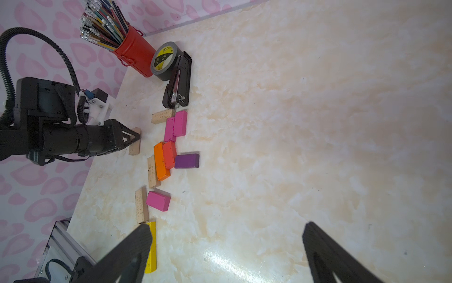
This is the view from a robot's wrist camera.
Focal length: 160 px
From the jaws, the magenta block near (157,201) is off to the left as seen in the photo.
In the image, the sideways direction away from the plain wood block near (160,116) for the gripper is right.
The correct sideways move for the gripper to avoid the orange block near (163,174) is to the right.
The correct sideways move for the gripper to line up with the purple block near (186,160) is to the left.
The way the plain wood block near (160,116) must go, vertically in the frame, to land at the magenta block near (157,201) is down.
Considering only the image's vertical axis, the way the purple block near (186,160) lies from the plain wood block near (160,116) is down.
